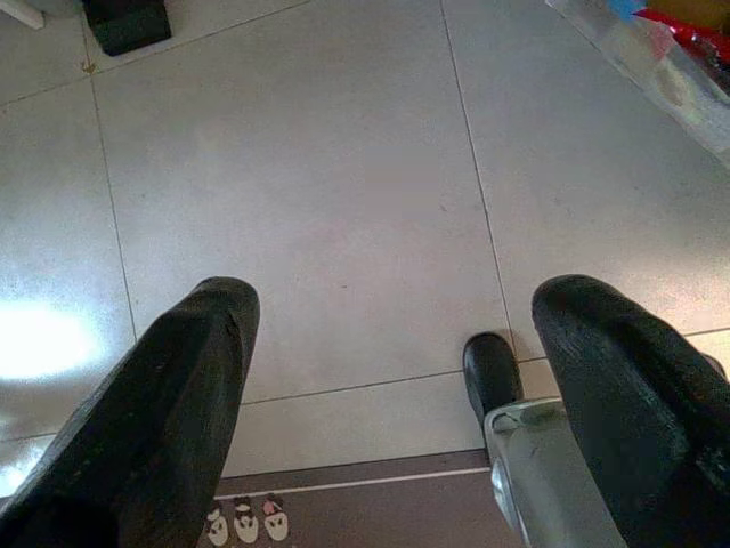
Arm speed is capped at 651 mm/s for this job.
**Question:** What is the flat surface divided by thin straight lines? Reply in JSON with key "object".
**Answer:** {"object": "tiled floor"}

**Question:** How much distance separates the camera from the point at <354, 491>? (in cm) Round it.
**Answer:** 66 centimetres

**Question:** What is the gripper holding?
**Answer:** The gripper isn't holding anything.

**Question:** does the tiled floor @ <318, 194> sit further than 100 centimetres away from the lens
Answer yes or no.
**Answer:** no

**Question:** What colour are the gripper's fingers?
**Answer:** Black

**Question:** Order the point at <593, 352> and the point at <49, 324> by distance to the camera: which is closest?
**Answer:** the point at <593, 352>

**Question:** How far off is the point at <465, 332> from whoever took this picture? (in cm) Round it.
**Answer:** 61 centimetres

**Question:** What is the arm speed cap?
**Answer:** 651 mm/s

